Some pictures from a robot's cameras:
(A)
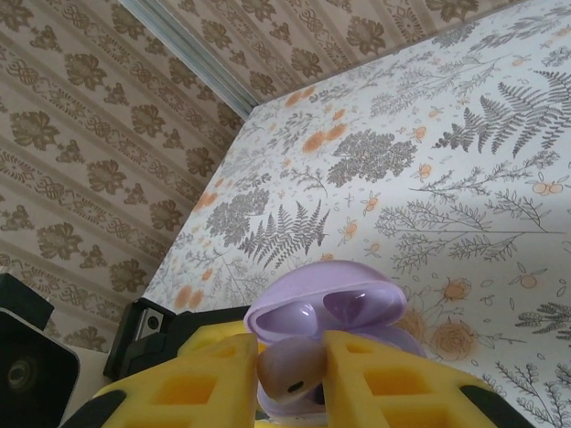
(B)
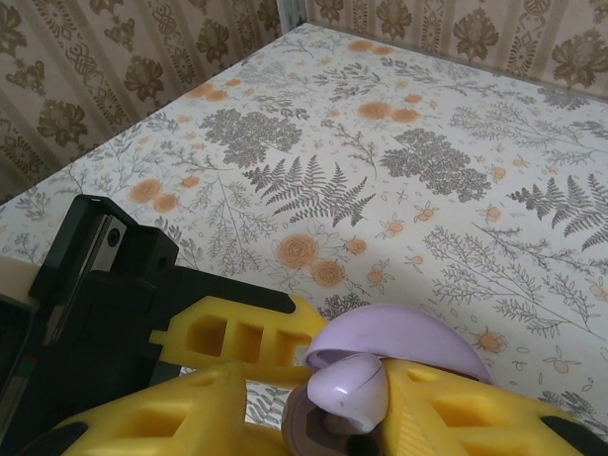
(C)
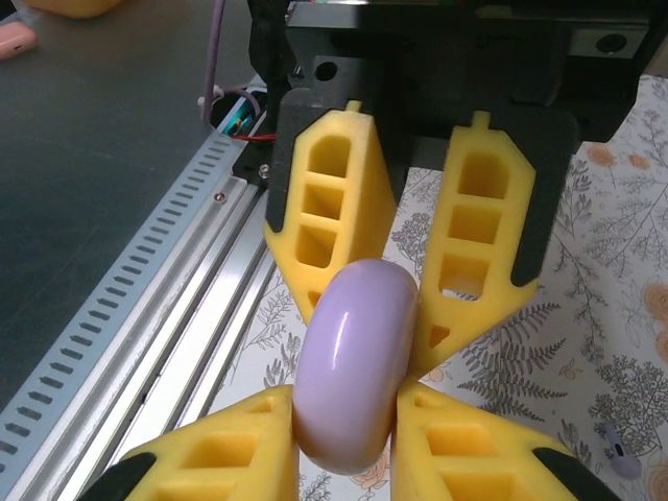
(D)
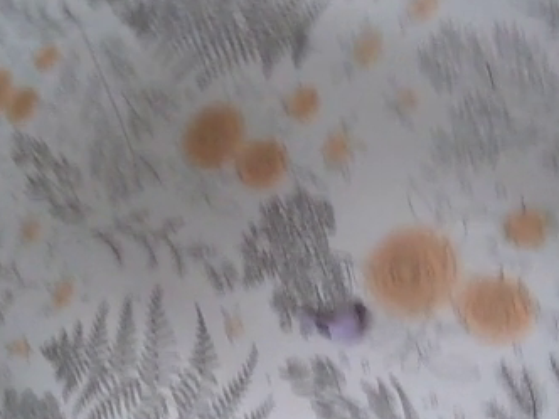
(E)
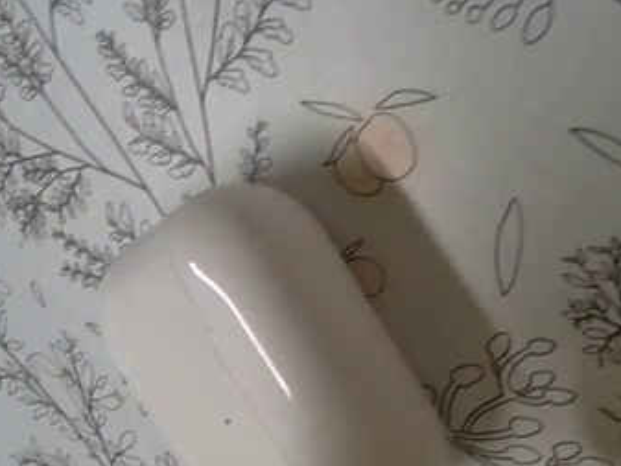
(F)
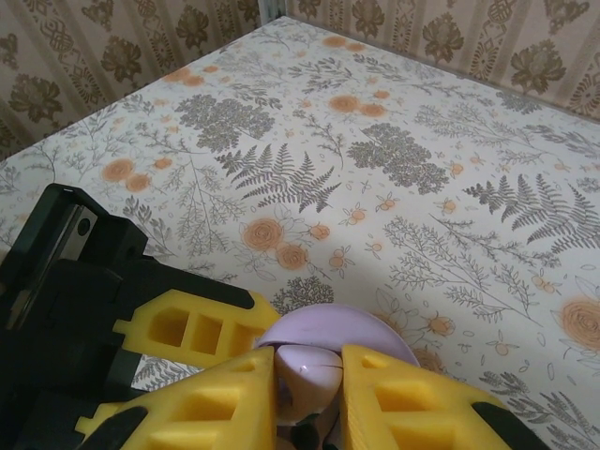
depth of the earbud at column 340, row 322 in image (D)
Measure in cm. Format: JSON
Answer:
{"answer_cm": 29.5}
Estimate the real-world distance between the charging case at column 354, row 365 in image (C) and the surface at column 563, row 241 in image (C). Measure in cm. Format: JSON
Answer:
{"answer_cm": 35.8}
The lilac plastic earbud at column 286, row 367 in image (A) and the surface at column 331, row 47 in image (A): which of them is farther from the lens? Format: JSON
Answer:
{"answer": "surface at column 331, row 47 in image (A)"}
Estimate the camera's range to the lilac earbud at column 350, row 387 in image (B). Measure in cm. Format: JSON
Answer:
{"answer_cm": 8.2}
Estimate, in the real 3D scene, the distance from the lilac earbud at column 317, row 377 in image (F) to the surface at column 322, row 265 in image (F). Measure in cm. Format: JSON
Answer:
{"answer_cm": 25.8}
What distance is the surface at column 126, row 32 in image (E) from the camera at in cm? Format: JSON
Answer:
{"answer_cm": 11.6}
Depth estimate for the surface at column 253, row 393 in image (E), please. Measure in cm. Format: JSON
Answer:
{"answer_cm": 10.2}
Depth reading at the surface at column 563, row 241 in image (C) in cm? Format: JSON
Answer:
{"answer_cm": 36.8}
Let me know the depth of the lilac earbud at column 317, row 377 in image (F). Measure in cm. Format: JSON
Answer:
{"answer_cm": 8.6}
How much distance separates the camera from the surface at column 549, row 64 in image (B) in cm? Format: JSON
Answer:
{"answer_cm": 50.4}
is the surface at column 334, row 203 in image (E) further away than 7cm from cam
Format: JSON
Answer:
{"answer": true}
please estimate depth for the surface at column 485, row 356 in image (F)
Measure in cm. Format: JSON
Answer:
{"answer_cm": 28.2}
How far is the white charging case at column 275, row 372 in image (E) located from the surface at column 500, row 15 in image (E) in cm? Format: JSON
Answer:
{"answer_cm": 5.4}
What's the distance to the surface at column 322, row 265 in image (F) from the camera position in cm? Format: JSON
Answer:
{"answer_cm": 34.3}
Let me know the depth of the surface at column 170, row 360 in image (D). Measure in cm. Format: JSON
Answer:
{"answer_cm": 34.0}
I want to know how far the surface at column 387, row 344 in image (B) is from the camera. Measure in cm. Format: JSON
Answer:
{"answer_cm": 9.1}
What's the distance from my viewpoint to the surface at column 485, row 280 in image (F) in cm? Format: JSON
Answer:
{"answer_cm": 32.2}
